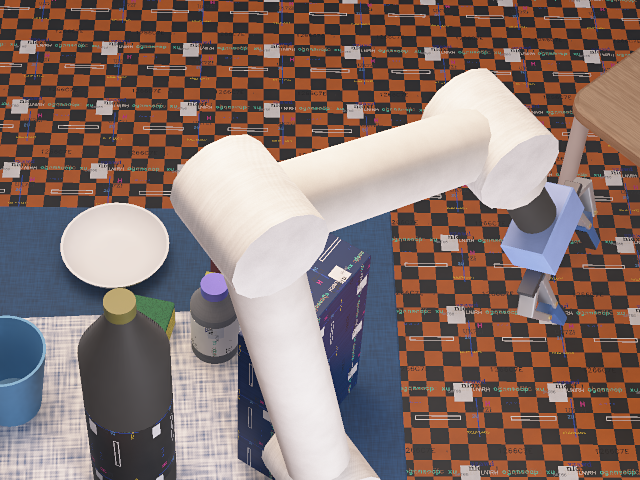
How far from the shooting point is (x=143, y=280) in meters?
1.83

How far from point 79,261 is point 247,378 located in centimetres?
36.7

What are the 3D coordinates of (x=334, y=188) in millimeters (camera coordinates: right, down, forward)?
(11, -39, 1194)

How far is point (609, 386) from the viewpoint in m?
2.77

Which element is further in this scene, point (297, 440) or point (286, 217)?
point (297, 440)

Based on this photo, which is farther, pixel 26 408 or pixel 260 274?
pixel 26 408

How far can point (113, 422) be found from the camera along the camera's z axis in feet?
5.04

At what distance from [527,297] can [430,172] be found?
277mm

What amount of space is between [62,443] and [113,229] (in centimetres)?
29.4

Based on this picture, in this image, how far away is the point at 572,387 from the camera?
276.7 centimetres

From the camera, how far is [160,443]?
62.69 inches

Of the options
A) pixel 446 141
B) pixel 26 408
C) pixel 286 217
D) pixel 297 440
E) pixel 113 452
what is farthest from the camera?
pixel 26 408

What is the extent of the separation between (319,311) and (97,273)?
400 mm

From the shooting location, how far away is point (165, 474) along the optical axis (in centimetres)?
164.7

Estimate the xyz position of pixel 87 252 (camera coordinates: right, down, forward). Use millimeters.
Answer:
(-273, 15, 1875)

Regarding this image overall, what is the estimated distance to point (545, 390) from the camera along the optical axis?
2.76 metres

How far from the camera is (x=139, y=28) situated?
3.27m

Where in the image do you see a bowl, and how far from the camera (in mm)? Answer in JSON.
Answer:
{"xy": [114, 245], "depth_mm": 1884}
